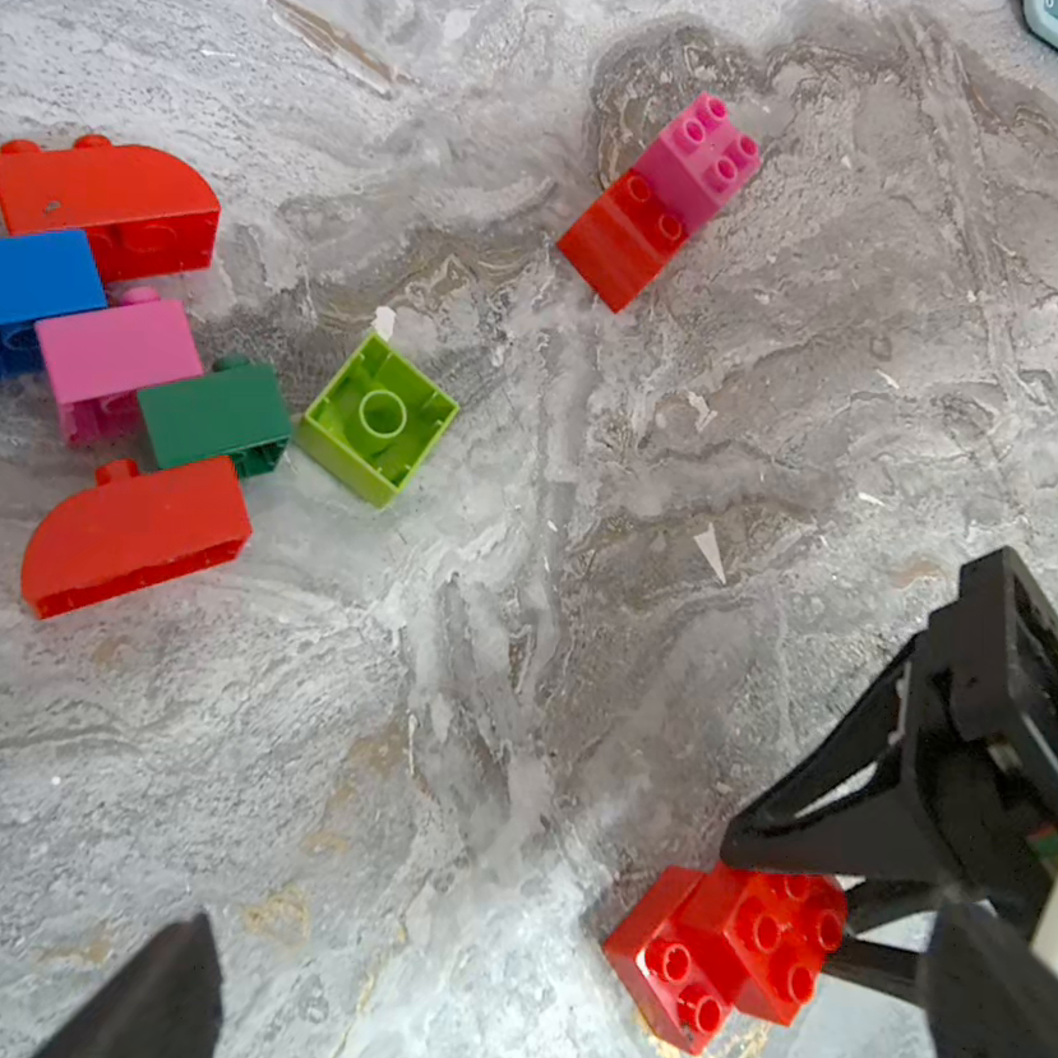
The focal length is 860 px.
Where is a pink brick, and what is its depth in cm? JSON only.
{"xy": [116, 350], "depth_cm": 19.9}
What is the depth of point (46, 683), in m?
0.201
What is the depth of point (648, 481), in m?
0.294
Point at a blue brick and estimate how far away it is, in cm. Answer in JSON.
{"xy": [14, 280], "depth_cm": 19.3}
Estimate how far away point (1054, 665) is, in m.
0.198
